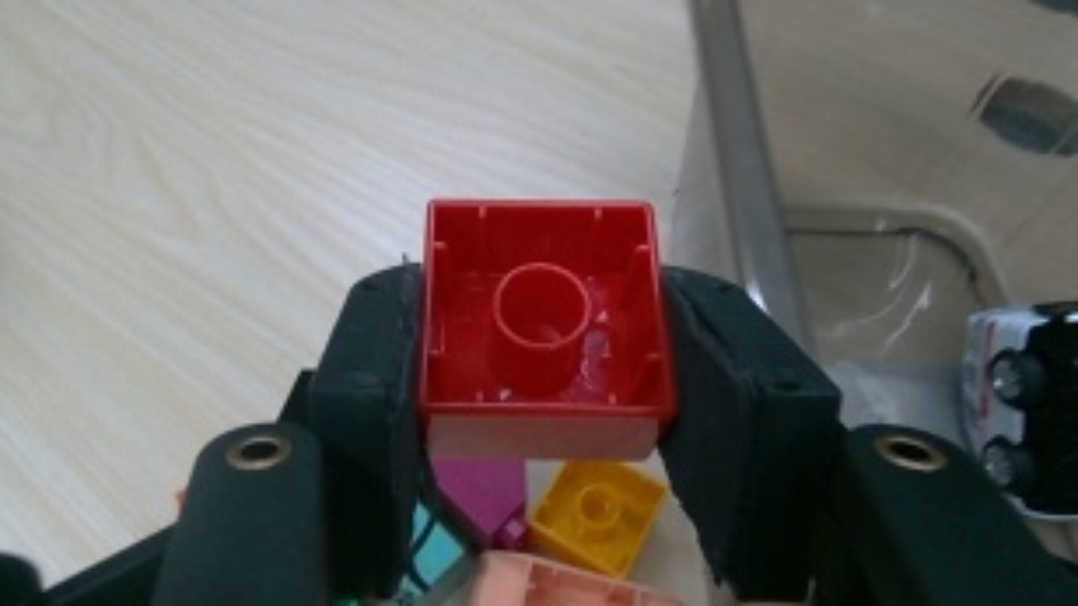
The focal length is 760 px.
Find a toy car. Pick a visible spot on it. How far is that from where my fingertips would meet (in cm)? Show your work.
Where the fingertips would meet: at (534, 320), depth ≈ 11.2 cm
Toy car: at (1065, 401), depth ≈ 21.7 cm
Forward = object depth - fingertip depth = 21.7 - 11.2 = 10.5 cm
Right of the fingertips ≈ 16.1 cm
Down from the fingertips ≈ 3.0 cm
Total distance = √(forward² + right² + down²) = √(10.5² + 16.1² + 3.0²) = 19.5 cm
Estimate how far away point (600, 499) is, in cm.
23.0
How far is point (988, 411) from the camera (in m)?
0.23
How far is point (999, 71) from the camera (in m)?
0.27
